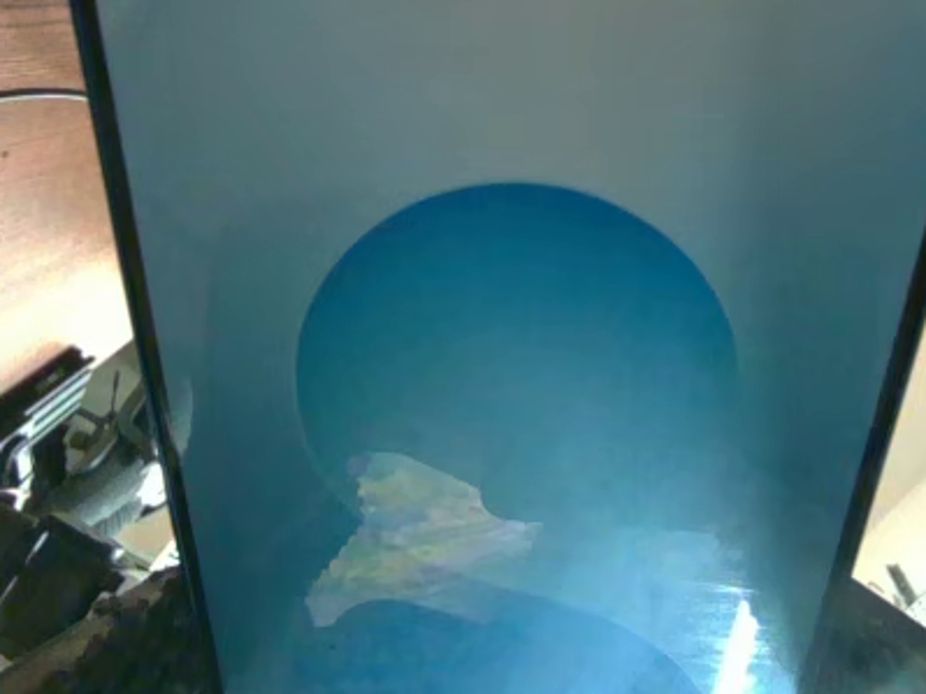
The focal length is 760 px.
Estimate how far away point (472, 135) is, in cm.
6.8
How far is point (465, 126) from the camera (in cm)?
6.8
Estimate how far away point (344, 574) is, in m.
0.088
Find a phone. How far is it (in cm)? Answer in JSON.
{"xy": [532, 170], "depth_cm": 6.9}
